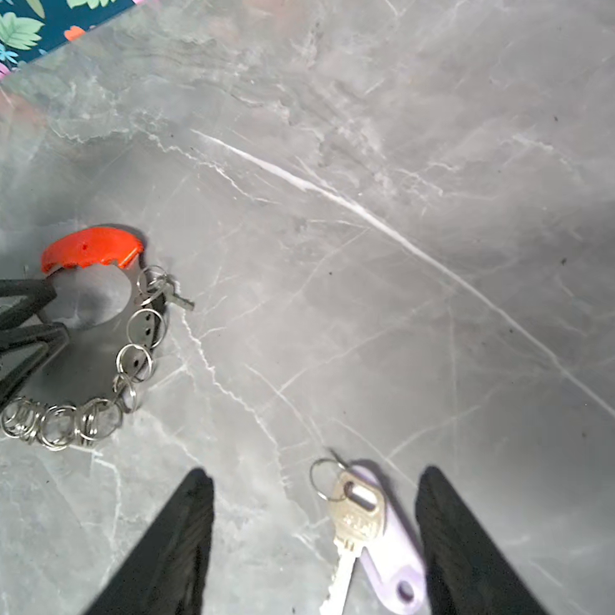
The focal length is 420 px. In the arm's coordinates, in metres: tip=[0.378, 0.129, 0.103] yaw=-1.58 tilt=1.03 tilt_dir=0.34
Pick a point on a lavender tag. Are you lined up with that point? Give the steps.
Lavender tag: at (394, 556)
Spot straight below the gripper: (418, 481)
Error right in the image ≈ -0.012 m
Error up in the image ≈ -0.023 m
Image right, in the arm's axes = (cos(yaw), sin(yaw)) = (cos(-1.58), sin(-1.58)) = (-0.009, -1.000)
Image up, in the arm's axes = (-sin(yaw), cos(yaw)) = (1.000, -0.009)
Move = error right * image right + error up * image up = -0.012 * (-0.009, -1.000) + (-0.023) * (1.000, -0.009) = (-0.023, 0.012) m
Target = tip + move = (0.378, 0.129) + (-0.023, 0.012) = (0.355, 0.141) m
Length of the move = sqrt((-0.023)^2 + 0.012^2) = 0.026 m
Lined up (within 0.02 m)? 0.026 >= 0.02, so no
